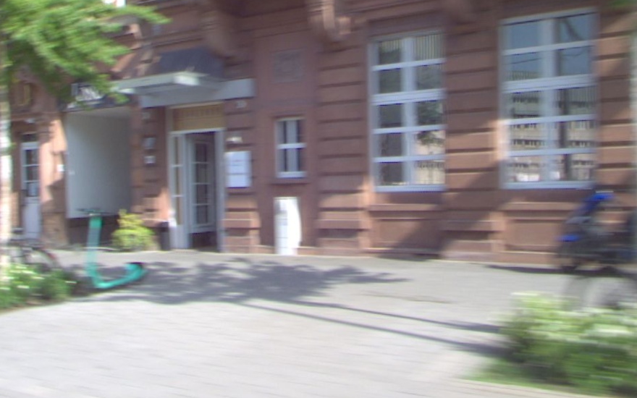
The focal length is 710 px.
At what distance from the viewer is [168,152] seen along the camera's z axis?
1502 cm

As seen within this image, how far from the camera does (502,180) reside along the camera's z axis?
1140cm

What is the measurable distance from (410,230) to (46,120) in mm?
9122

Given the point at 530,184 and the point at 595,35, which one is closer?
the point at 595,35

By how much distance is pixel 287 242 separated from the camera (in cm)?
1314

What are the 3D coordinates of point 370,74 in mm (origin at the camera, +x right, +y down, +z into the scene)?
(916, -2101, 12553)

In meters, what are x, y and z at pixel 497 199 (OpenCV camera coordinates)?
(2.82, 0.01, 11.31)

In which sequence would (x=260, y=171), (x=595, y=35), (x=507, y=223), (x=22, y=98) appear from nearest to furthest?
(x=595, y=35), (x=507, y=223), (x=260, y=171), (x=22, y=98)

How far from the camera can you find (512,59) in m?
11.9

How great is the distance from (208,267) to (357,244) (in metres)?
2.61

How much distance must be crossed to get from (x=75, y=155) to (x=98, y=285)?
26.7ft

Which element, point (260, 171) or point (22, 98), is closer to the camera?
point (260, 171)

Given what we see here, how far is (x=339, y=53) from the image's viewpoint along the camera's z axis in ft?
41.2

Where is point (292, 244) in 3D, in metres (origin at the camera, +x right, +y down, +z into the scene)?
(-0.50, 0.82, 13.10)

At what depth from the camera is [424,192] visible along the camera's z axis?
40.0ft

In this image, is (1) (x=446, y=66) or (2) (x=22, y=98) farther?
(2) (x=22, y=98)

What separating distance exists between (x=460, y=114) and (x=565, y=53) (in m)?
1.88

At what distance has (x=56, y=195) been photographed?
16461 mm

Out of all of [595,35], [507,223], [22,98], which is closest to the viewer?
[595,35]

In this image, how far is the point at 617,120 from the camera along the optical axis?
10.3m

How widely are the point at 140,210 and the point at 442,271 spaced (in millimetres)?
7231

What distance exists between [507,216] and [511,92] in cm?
190

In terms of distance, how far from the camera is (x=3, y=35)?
1004cm
